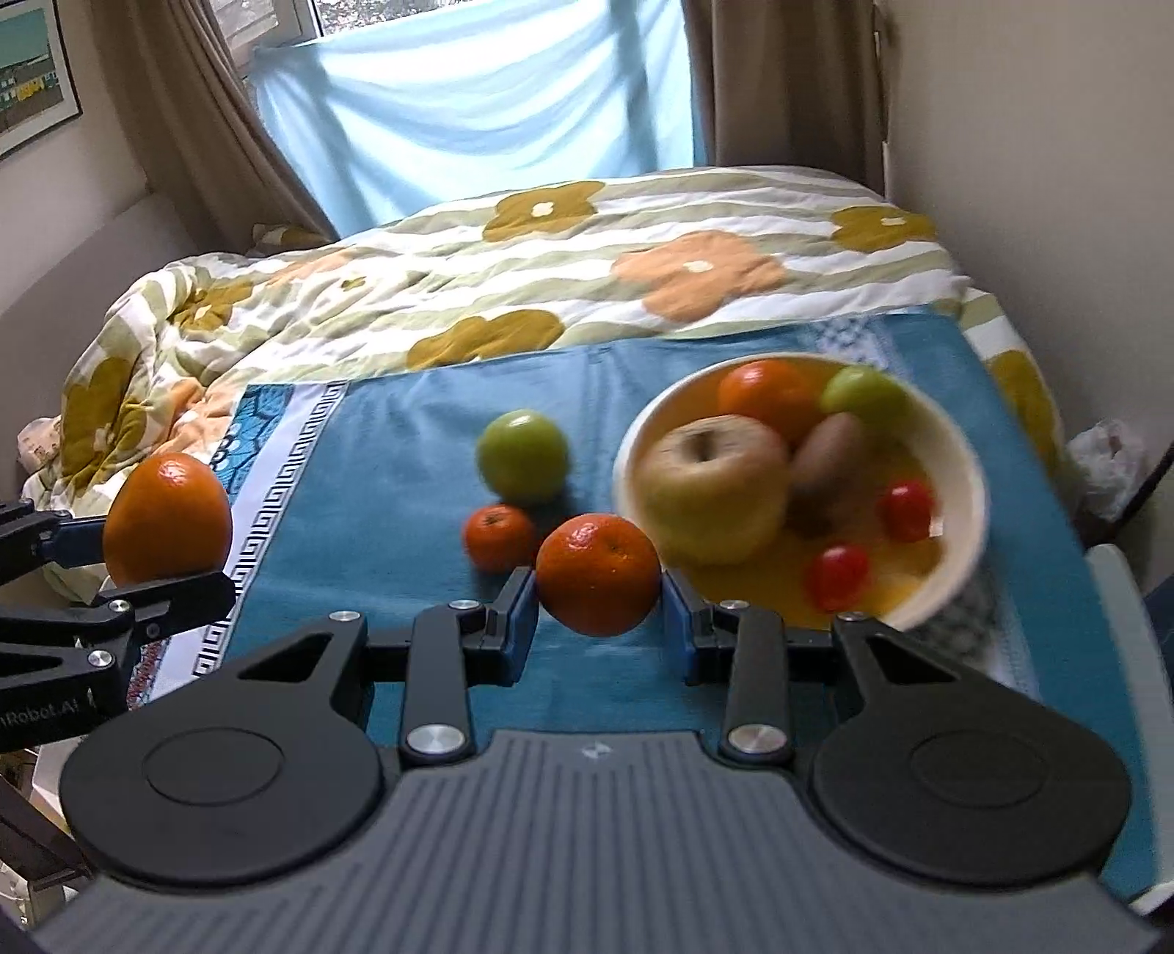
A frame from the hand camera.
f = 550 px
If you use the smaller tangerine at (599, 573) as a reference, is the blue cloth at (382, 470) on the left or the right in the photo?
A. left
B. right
A
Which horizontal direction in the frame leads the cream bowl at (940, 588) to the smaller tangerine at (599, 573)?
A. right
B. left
B
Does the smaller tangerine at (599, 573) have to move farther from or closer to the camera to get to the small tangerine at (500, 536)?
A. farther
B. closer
A
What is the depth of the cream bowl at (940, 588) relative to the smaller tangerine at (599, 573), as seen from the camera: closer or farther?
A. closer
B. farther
B
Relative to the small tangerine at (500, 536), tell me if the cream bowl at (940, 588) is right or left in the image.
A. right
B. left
A
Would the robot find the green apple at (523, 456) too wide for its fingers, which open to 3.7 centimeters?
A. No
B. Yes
B
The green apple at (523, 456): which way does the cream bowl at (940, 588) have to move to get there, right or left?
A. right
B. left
B
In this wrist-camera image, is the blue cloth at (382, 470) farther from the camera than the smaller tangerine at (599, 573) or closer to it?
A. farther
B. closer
A
